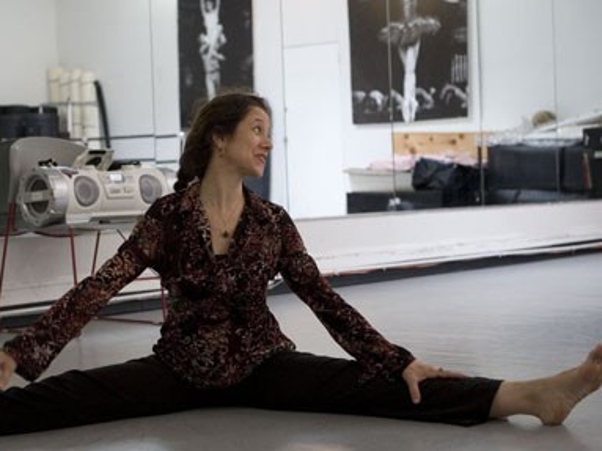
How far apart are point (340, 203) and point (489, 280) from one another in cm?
114

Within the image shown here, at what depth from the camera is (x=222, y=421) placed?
3.32 m

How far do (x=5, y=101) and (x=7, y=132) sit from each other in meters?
0.16

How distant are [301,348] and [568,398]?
6.30ft

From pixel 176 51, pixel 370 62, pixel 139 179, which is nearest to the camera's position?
pixel 139 179

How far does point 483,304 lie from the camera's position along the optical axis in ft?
21.3

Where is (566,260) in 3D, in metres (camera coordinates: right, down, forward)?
(2.19, 0.28, 9.85)

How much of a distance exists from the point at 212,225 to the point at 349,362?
54 cm

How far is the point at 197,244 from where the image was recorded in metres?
3.28

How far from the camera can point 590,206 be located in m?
10.7

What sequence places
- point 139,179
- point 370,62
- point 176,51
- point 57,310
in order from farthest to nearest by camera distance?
point 370,62
point 176,51
point 139,179
point 57,310

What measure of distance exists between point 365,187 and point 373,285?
0.70 m

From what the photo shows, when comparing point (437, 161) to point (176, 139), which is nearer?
point (176, 139)

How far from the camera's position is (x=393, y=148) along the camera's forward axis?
330 inches

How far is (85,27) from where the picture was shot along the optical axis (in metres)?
6.36

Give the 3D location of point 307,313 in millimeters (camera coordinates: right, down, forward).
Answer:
(33, 471, 6315)

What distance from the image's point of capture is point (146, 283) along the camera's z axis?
6856 millimetres

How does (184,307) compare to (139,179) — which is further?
(139,179)

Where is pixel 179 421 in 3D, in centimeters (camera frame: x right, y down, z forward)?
(-34, 56, 334)

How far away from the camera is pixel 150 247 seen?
3273 mm

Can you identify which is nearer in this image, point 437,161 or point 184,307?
point 184,307

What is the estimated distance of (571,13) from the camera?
34.6 feet

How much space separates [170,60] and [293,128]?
1.06 m
